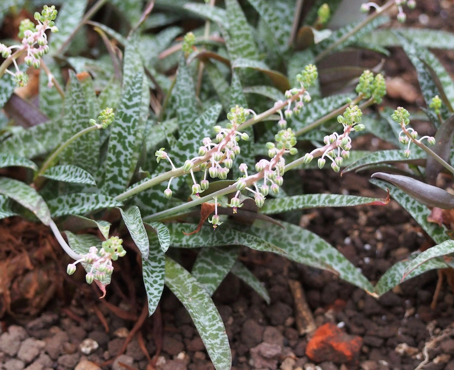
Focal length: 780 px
Q: Camera distance of the raceme of buds near (100,259)?
A: 14.0 inches or so.
Q: If I'm looking through this camera, how far away is the lance-shaped leaf near (317,202)?
A: Its depth is about 16.7 inches.
Q: Tell me the distance from the viewpoint to the orange rock near (333,345).
A: Roughly 17.8 inches.
